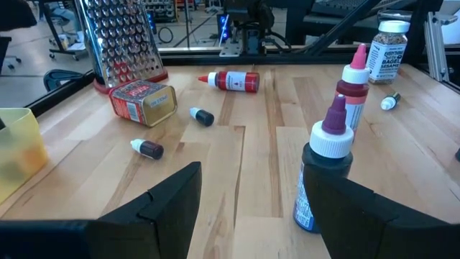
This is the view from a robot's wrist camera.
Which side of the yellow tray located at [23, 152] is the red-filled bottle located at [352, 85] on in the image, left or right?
right
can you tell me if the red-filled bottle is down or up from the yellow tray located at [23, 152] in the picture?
up
